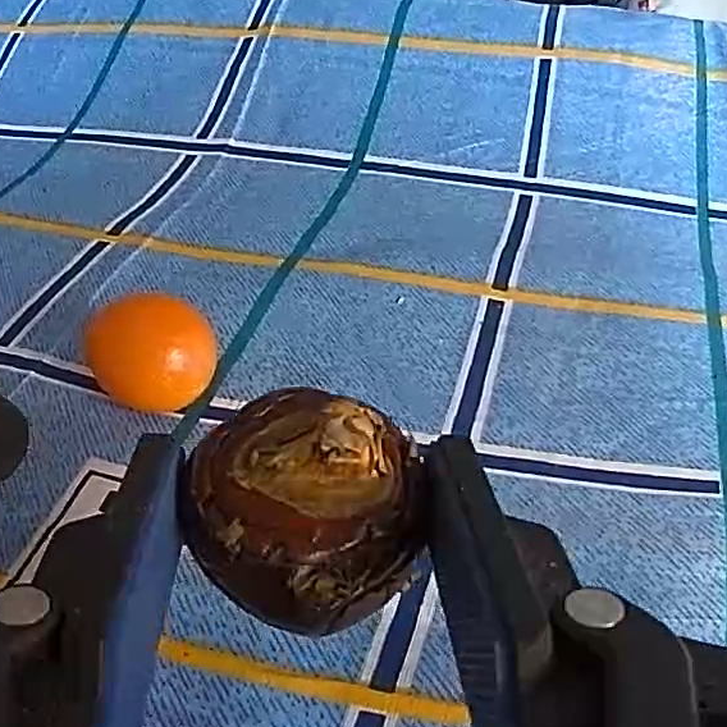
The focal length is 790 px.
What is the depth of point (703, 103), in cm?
33.3
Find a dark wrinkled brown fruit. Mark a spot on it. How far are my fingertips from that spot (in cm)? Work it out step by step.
Where the fingertips would meet: pixel (305, 470), depth ≈ 12.9 cm
Dark wrinkled brown fruit: pixel (300, 506), depth ≈ 10.5 cm
Forward = object depth - fingertip depth = 10.5 - 12.9 = -2.4 cm
Right of the fingertips ≈ -0.1 cm
Down from the fingertips ≈ -0.2 cm
Total distance = √(forward² + right² + down²) = √((-2.4)² + (-0.1)² + (-0.2)²) = 2.4 cm
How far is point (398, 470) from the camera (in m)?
0.110
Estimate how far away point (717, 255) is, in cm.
28.4
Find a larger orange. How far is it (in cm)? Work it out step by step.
Location: (150, 351)
Edge pixels: (150, 291), (150, 411)
Size in the image = 411 - 291 = 120 px
True size ≈ 3.5 cm
Distance = focal length · true size / size in the image = 790 · 3.5 / 120 = 23.0 cm
